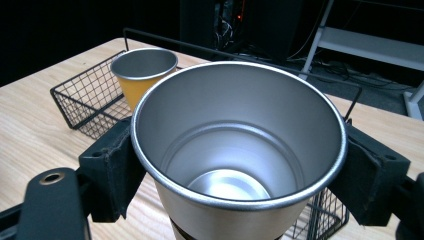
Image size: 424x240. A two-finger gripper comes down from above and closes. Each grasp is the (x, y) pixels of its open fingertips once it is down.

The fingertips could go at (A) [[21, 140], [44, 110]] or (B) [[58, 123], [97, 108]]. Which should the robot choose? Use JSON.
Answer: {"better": "B", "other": "misses"}

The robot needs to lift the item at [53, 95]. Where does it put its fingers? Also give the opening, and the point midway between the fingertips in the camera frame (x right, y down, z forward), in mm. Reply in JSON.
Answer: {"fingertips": [[67, 129], [103, 110]], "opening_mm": 50, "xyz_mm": [-166, 0, 288]}

